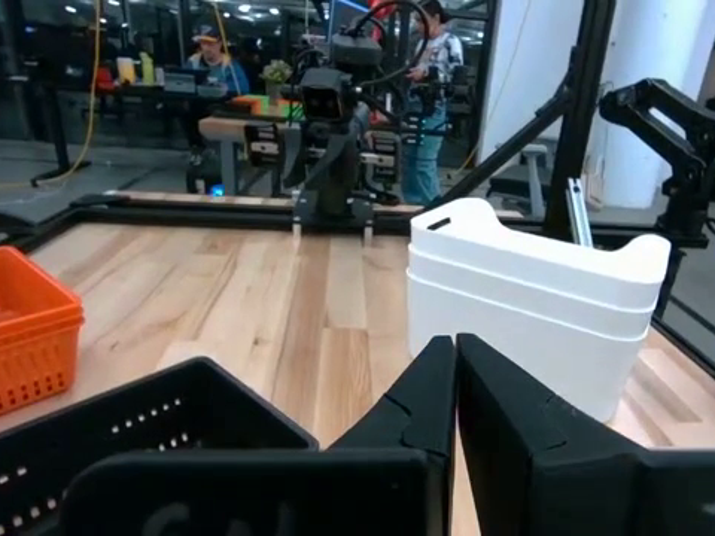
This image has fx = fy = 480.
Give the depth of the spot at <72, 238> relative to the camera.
The depth is 68.7 cm.
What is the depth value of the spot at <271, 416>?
27.1 cm.
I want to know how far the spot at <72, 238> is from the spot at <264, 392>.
Approximately 44.7 cm.
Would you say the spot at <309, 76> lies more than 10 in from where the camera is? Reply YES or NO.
YES
